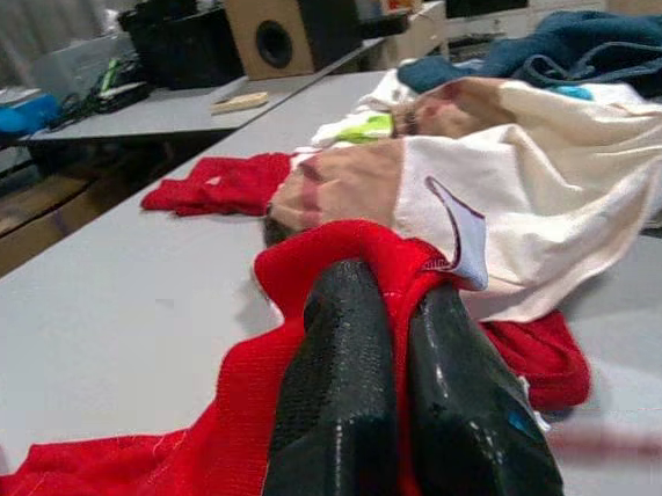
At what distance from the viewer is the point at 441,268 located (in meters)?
0.077

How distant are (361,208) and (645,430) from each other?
0.687 ft

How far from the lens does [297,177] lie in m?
0.370

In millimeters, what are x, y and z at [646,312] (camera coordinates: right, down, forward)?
(209, 43, 305)

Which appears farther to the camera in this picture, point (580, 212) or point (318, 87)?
point (318, 87)

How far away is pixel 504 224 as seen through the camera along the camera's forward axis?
33.7 centimetres

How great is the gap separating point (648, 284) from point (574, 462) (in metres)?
0.159

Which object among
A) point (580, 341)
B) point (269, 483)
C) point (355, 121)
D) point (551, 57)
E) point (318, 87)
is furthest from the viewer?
point (318, 87)

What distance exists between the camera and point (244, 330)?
39.2 cm

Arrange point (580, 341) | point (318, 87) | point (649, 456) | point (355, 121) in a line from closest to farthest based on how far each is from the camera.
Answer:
point (649, 456), point (580, 341), point (355, 121), point (318, 87)

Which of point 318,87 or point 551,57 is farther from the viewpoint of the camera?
point 318,87

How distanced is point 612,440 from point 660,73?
364 mm

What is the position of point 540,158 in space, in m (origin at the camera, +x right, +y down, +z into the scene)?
(0.154, -0.066, 0.339)

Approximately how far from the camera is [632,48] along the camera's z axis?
43.1cm

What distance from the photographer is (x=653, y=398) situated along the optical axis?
0.255 meters

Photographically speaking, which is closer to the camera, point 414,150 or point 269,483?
point 269,483

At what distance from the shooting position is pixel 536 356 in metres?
0.273

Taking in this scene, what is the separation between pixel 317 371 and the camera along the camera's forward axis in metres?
0.063

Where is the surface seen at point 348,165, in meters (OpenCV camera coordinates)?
(0.013, -0.061, 0.348)

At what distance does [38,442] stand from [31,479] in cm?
4.8

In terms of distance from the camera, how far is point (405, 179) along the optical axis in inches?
13.05

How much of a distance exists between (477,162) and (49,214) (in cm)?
120.6

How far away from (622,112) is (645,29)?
0.227 meters
